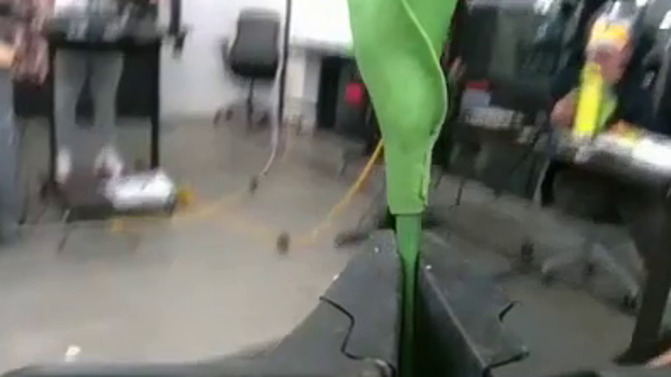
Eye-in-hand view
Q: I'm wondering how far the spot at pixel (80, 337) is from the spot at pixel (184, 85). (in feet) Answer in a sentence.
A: The spot at pixel (184, 85) and the spot at pixel (80, 337) sit about 9.9 feet from each other.
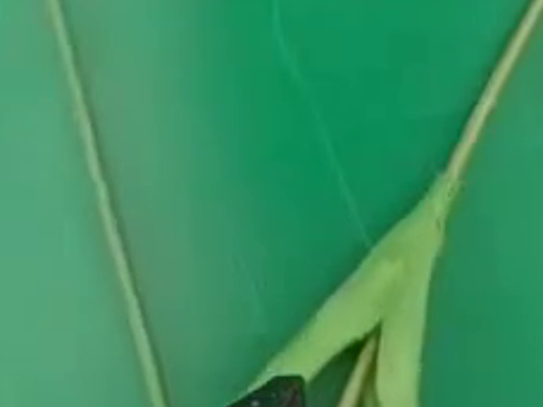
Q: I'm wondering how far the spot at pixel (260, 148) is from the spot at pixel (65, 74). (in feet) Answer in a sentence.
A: The spot at pixel (65, 74) and the spot at pixel (260, 148) sit about 0.2 feet from each other.
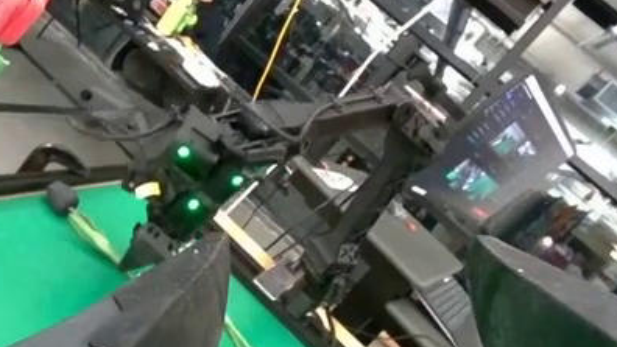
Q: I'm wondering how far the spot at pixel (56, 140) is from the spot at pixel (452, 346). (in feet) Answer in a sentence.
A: The spot at pixel (452, 346) and the spot at pixel (56, 140) sit about 7.2 feet from each other.
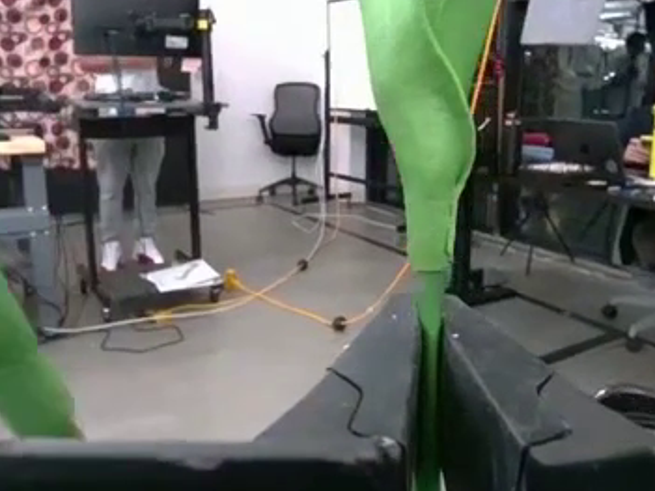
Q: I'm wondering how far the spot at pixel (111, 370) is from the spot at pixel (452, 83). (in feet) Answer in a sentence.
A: The spot at pixel (452, 83) and the spot at pixel (111, 370) sit about 8.1 feet from each other.
